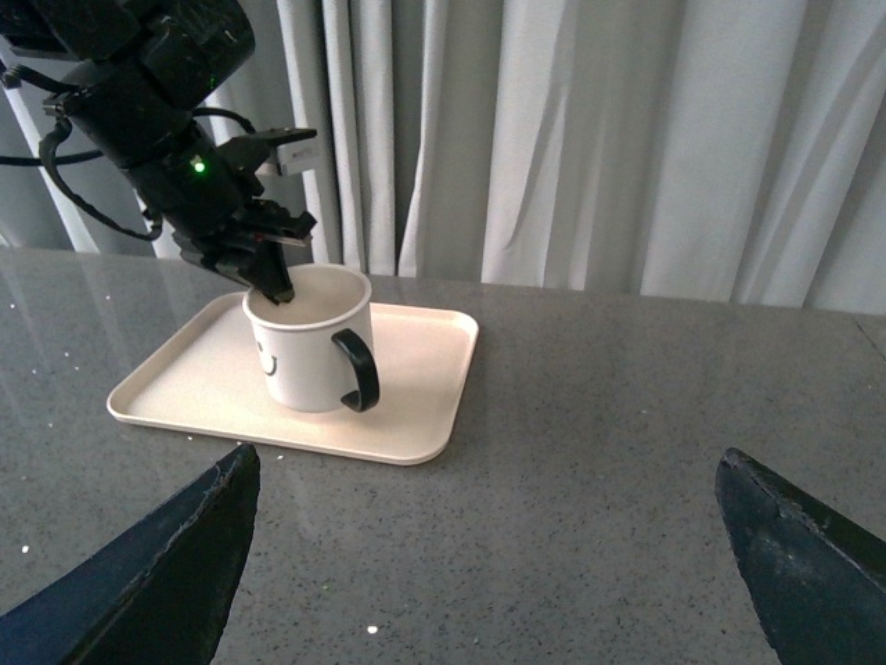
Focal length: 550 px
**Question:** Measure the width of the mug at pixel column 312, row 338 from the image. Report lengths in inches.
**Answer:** approx. 3.3 inches

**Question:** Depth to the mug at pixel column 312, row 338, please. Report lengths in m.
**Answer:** approx. 0.388 metres

